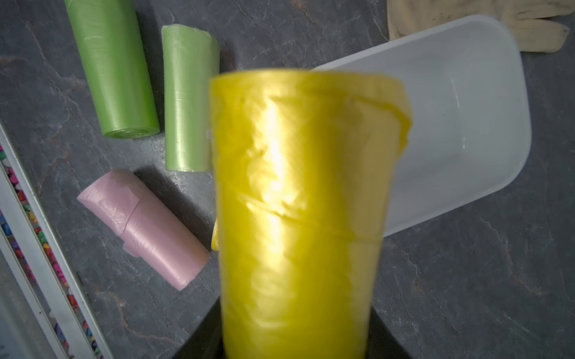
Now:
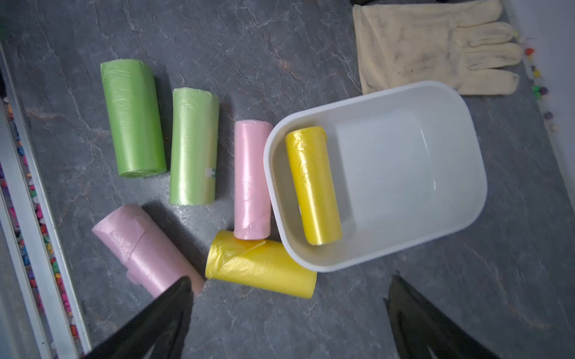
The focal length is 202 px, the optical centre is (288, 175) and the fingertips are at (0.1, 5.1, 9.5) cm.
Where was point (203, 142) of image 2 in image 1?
[203, 97]
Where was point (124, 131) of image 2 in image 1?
[103, 79]
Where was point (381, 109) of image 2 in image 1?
[411, 55]
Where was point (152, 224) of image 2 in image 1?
[147, 192]
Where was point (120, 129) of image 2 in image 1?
[98, 76]
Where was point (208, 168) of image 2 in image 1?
[209, 129]
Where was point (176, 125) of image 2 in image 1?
[168, 75]
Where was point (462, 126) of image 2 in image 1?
[509, 75]
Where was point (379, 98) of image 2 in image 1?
[412, 42]
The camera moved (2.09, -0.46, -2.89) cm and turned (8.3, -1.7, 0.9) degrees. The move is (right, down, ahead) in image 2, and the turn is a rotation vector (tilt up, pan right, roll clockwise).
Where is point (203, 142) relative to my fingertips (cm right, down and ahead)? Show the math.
Same point in image 1: (203, 97)
Lens distortion: small, but non-square pixels can throw off triangulation
Estimated depth: about 23.6 cm
Right of the camera: about -9.9 cm
Down from the camera: about -3.6 cm
From the fingertips = (right, down, depth) - fingertips = (-9.9, -3.6, 23.6) - (0.1, 5.1, 9.5) = (-10.0, -8.7, 14.1) cm
Between the fingers? no
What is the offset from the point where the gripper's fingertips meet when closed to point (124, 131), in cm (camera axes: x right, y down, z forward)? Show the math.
Same point in image 1: (103, 79)
Lens distortion: small, but non-square pixels can throw off triangulation
Estimated depth: about 22.2 cm
Right of the camera: about -18.1 cm
Down from the camera: about -4.5 cm
From the fingertips = (right, down, depth) - fingertips = (-18.1, -4.5, 22.2) - (0.1, 5.1, 9.5) = (-18.2, -9.6, 12.7) cm
Between the fingers? no
